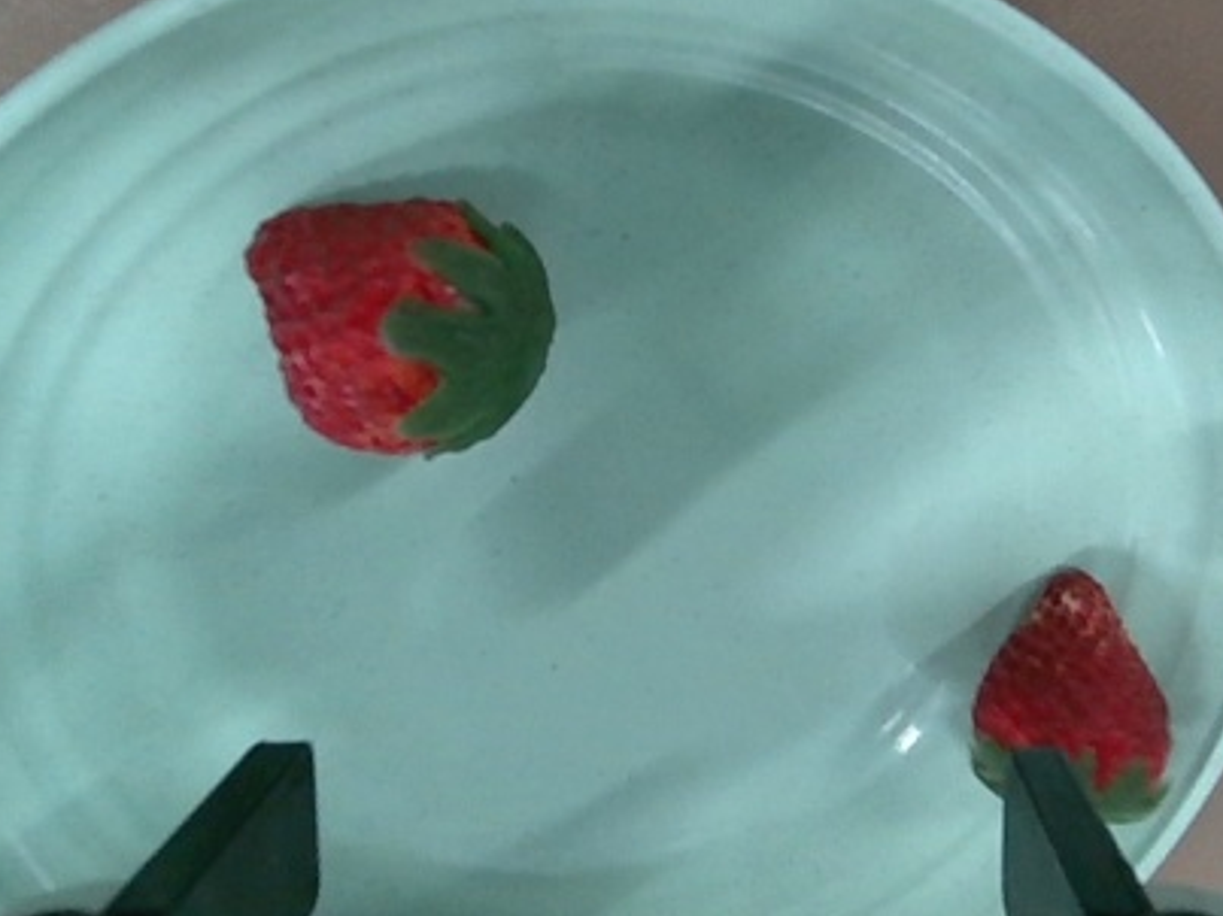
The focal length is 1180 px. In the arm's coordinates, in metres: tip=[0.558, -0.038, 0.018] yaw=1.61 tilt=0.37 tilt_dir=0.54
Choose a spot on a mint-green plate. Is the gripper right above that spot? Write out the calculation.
Mint-green plate: at (31, 165)
Where the gripper would land: (648, 689)
Error right in the picture ≈ -0.061 m
Error up in the picture ≈ 0.091 m
Picture right, in the arm's axes = (cos(yaw), sin(yaw)) = (cos(1.61), sin(1.61)) = (-0.039, 0.999)
Picture up, in the arm's axes = (-sin(yaw), cos(yaw)) = (-0.999, -0.039)
Move = error right × picture right + error up × picture up = -0.061 × (-0.039, 0.999) + 0.091 × (-0.999, -0.039) = (-0.089, -0.064) m
New position = tip + move = (0.558, -0.038) + (-0.089, -0.064) = (0.469, -0.102) m
Distance to move = √((-0.089)² + (-0.064)²) = 0.110 m
Lined up (within 0.02 m)? 0.110 ≥ 0.02, so no
